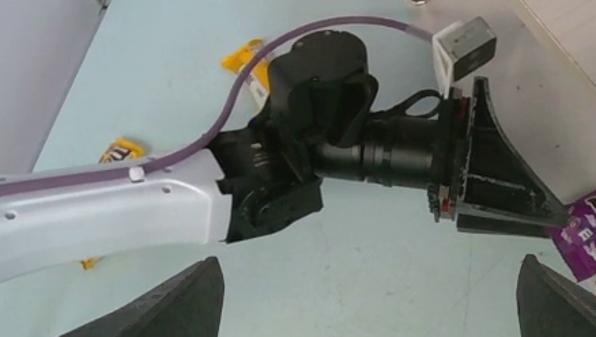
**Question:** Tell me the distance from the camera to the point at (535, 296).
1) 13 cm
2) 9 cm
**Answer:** 1)

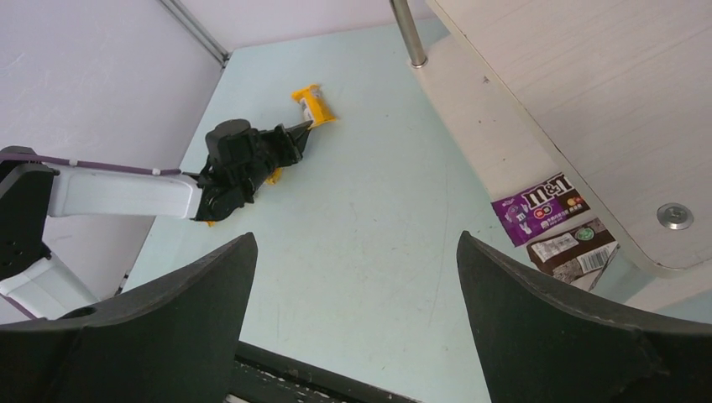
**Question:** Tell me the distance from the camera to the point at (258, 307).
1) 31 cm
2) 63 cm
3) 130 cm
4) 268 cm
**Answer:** 2)

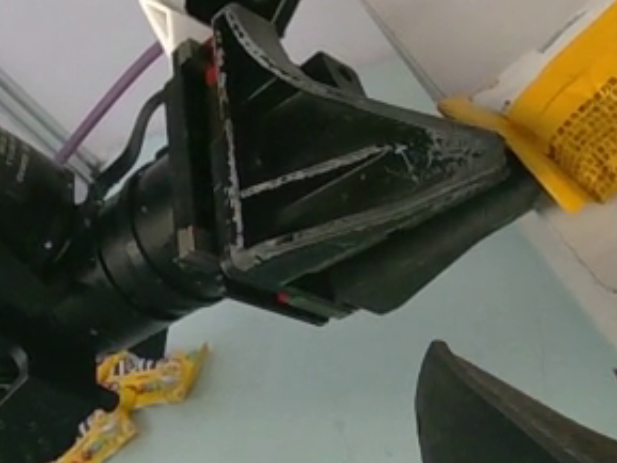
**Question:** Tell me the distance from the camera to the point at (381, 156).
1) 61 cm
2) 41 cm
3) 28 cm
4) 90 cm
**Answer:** 3)

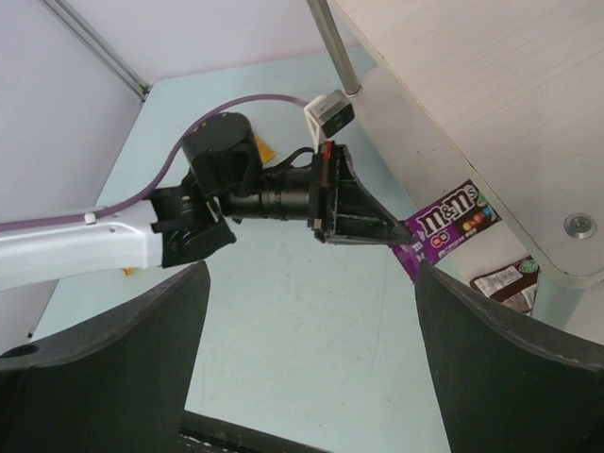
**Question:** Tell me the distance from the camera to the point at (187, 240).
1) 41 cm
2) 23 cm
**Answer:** 1)

